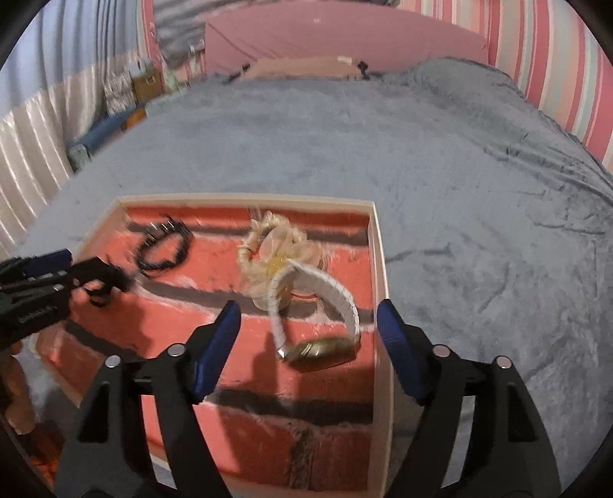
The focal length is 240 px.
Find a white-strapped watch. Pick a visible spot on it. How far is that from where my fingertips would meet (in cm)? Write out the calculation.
Where the fingertips would meet: pixel (308, 309), depth ~ 12.9 cm
White-strapped watch: pixel (322, 353), depth ~ 12.7 cm
Ahead = object depth - fingertip depth = 12.7 - 12.9 = -0.2 cm
Right of the fingertips ~ 0.8 cm
Down from the fingertips ~ 2.8 cm
Total distance = sqrt(ahead**2 + right**2 + down**2) = sqrt((-0.2)**2 + 0.8**2 + 2.8**2) = 2.9 cm
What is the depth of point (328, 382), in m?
0.142
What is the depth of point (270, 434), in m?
0.116
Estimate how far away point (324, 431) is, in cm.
11.7
